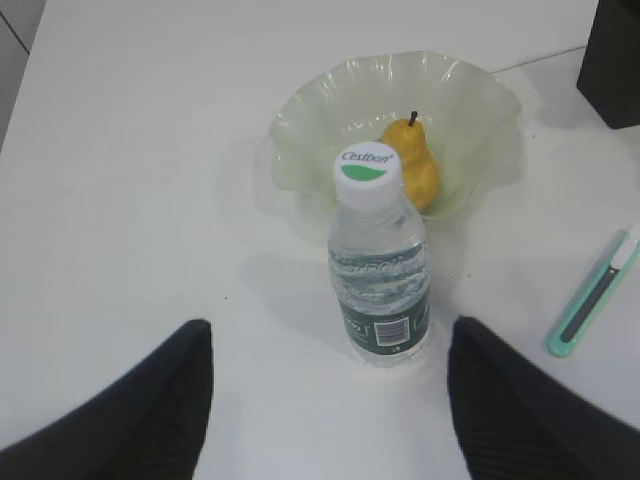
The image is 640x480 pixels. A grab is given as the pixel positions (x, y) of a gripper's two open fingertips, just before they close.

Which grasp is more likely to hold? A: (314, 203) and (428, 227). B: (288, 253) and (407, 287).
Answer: A

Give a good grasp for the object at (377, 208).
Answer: [[318, 224], [430, 208]]

